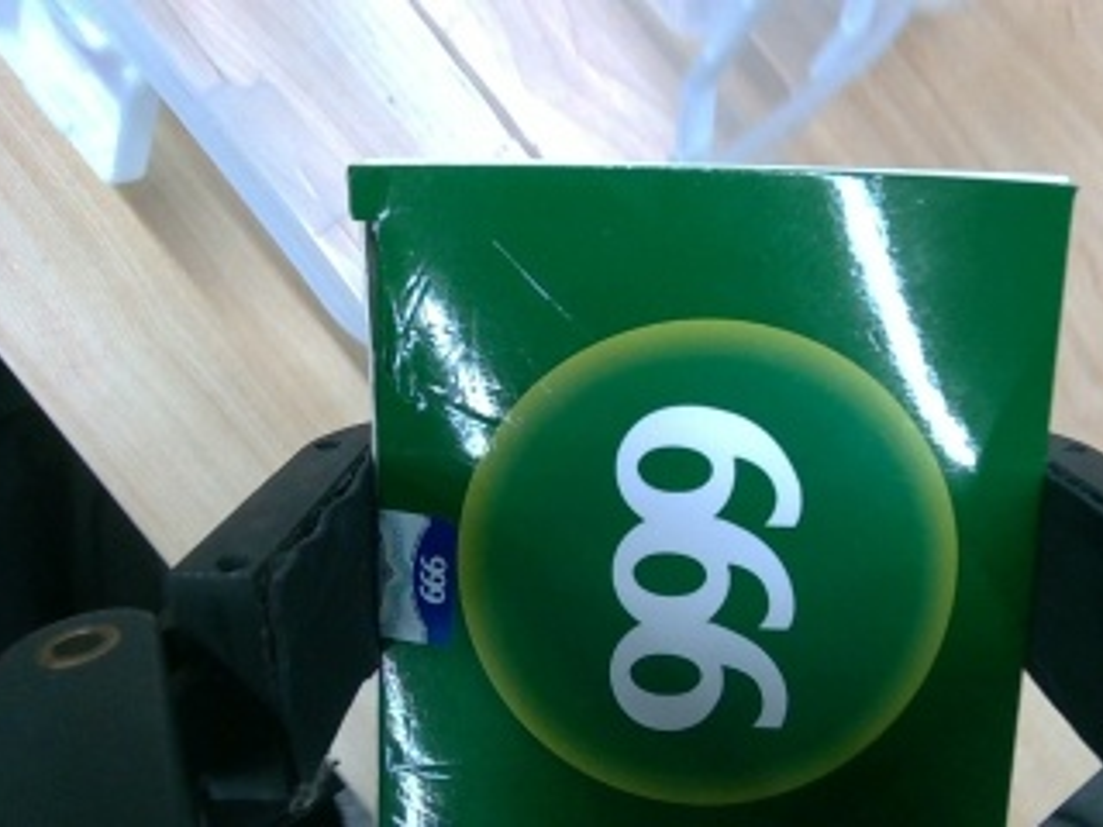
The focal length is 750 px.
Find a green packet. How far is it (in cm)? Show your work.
Location: (715, 360)
Opposite edges: (380, 496), (1035, 496)
Size in the image = 1035 - 380 = 655 px
Physical size ≈ 7.4 cm
Distance from the camera = focal length × physical size / size in the image = 750 × 7.4 / 655 = 8.5 cm
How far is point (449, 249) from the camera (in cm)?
8.1
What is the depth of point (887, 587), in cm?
8.3
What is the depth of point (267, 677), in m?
0.07
